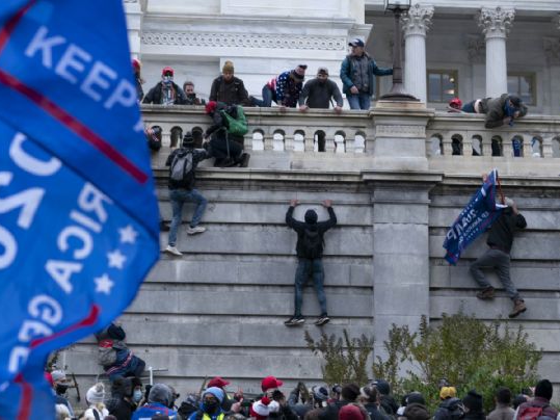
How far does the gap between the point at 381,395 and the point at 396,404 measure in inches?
23.8

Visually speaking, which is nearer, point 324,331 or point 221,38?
point 324,331

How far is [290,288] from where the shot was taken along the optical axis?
2513 centimetres

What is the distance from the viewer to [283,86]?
90.7 feet

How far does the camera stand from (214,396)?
15.5m

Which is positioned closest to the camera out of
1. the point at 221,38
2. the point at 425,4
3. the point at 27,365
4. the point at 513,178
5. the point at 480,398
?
the point at 27,365

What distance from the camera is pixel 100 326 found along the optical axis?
269 inches

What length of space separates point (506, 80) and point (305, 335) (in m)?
38.8

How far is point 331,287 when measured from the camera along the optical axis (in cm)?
2522

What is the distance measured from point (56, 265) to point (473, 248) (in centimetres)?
1908

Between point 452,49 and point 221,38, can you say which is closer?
point 221,38

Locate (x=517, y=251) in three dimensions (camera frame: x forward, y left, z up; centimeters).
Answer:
(2574, -392, -68)

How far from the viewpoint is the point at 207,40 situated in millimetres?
45846

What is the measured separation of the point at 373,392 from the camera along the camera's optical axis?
15.4 m

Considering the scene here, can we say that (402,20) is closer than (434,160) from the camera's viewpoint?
No

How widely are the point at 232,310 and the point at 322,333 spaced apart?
1.49 meters

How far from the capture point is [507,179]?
84.9ft

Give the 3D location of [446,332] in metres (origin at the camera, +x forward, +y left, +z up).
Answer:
(22.53, -2.39, -1.76)

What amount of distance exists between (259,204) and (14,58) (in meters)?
18.7

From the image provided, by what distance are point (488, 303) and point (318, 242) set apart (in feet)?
9.78

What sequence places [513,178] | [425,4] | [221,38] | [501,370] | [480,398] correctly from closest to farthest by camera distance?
[480,398]
[501,370]
[513,178]
[221,38]
[425,4]

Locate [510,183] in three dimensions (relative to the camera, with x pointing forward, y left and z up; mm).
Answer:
(25899, -3823, 439)

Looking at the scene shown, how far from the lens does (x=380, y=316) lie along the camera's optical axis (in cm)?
2505
